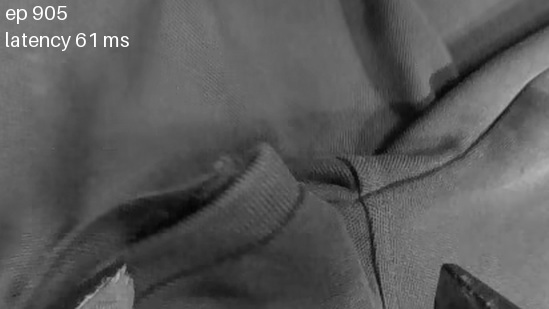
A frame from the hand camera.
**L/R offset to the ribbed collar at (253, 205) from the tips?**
Left by 10 millimeters.

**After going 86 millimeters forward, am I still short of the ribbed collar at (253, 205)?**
Nope.

